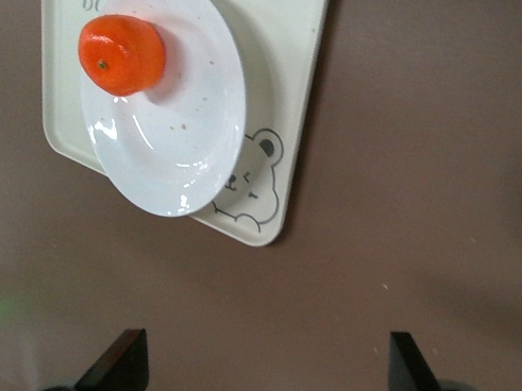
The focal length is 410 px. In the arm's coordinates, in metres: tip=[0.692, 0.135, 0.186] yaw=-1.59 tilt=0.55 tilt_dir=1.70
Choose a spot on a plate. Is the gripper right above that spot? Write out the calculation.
Plate: pixel (167, 141)
Spot straight below the gripper: (407, 227)
Offset right in the image ≈ -0.260 m
Offset up in the image ≈ 0.060 m
Image right, in the arm's axes = (cos(yaw), sin(yaw)) = (cos(-1.59), sin(-1.59)) = (-0.019, -1.000)
Image up, in the arm's axes = (-sin(yaw), cos(yaw)) = (1.000, -0.019)
Move = offset right * image right + offset up * image up = -0.260 * (-0.019, -1.000) + 0.060 * (1.000, -0.019) = (0.065, 0.259) m
Goal = tip + move = (0.692, 0.135) + (0.065, 0.259) = (0.757, 0.394) m
Distance to move = sqrt(0.065^2 + 0.259^2) = 0.267 m
Lined up (within 0.02 m)? 0.267 >= 0.02, so no
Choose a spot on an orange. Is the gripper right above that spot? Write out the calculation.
Orange: pixel (122, 56)
Spot straight below the gripper: (407, 227)
Offset right in the image ≈ -0.243 m
Offset up in the image ≈ 0.139 m
Image right, in the arm's axes = (cos(yaw), sin(yaw)) = (cos(-1.59), sin(-1.59)) = (-0.019, -1.000)
Image up, in the arm's axes = (-sin(yaw), cos(yaw)) = (1.000, -0.019)
Move = offset right * image right + offset up * image up = -0.243 * (-0.019, -1.000) + 0.139 * (1.000, -0.019) = (0.144, 0.240) m
Goal = tip + move = (0.692, 0.135) + (0.144, 0.240) = (0.836, 0.375) m
Distance to move = sqrt(0.144^2 + 0.240^2) = 0.280 m
Lined up (within 0.02 m)? 0.280 >= 0.02, so no
